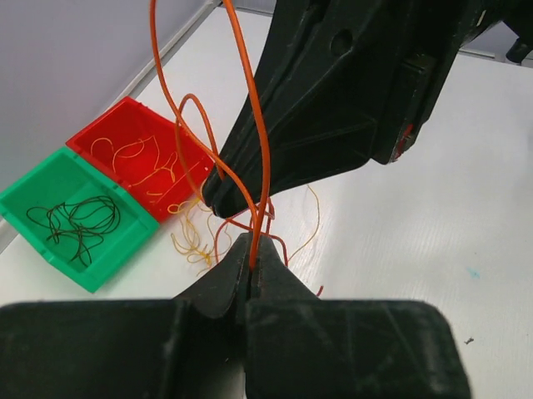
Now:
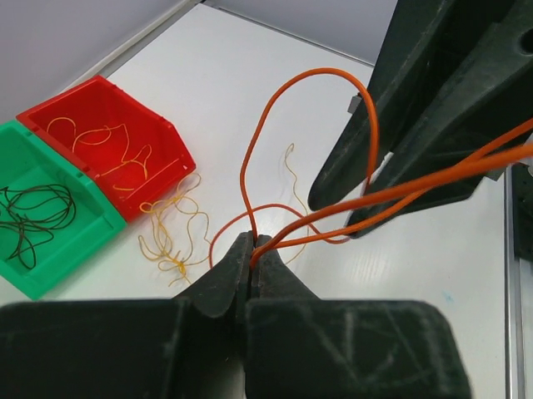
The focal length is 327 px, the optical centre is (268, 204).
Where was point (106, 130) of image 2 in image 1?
[139, 143]
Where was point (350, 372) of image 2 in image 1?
on the gripper
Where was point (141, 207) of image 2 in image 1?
[169, 209]
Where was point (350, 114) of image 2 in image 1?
hidden
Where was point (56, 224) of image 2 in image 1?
[105, 228]
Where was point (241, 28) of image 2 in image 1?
[257, 24]
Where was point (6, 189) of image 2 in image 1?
[63, 204]
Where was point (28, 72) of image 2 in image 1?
[74, 102]
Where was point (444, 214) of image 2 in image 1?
[471, 188]
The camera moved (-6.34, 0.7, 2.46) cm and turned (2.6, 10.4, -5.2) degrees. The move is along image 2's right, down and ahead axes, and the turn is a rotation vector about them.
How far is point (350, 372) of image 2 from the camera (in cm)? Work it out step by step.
Match in image 1: it moves with the camera, so can't triangulate
Depth by eye ~ 2.9 cm
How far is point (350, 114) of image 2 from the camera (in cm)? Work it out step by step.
Match in image 1: hidden, so can't triangulate
Depth by eye ~ 59.6 cm
